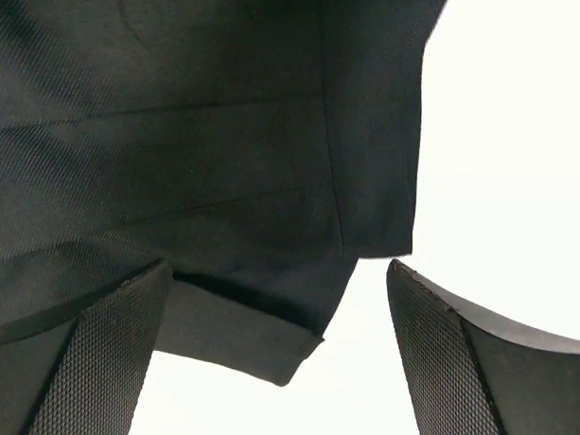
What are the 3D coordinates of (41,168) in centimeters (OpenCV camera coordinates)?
(-9.2, -1.8, 13.7)

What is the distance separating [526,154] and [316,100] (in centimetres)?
11.3

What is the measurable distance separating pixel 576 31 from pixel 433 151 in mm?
82

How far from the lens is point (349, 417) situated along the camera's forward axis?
0.783 feet

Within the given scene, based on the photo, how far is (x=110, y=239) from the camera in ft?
0.503

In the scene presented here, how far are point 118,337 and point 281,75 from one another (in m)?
0.115

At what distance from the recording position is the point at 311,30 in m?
0.150

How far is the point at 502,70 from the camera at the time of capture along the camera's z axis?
171 millimetres

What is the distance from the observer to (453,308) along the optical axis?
92mm

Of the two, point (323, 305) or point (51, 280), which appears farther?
point (323, 305)

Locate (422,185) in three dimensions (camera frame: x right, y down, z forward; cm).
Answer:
(6.7, -1.6, 18.7)

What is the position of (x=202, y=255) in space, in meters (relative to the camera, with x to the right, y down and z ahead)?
(-0.040, 0.018, 0.169)

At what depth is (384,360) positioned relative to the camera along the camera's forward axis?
225 millimetres

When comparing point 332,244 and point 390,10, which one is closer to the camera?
point 390,10

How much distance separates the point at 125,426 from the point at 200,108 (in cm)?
11.5

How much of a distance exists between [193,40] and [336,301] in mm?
144

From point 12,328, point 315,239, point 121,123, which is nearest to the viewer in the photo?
point 12,328

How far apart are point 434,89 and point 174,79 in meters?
0.115

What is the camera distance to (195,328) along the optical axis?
187 mm

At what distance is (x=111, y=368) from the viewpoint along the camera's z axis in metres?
0.099

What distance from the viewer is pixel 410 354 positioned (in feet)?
0.382

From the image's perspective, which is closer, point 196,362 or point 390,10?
point 390,10

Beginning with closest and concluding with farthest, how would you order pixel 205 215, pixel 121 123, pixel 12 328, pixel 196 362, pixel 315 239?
pixel 12 328, pixel 121 123, pixel 205 215, pixel 315 239, pixel 196 362
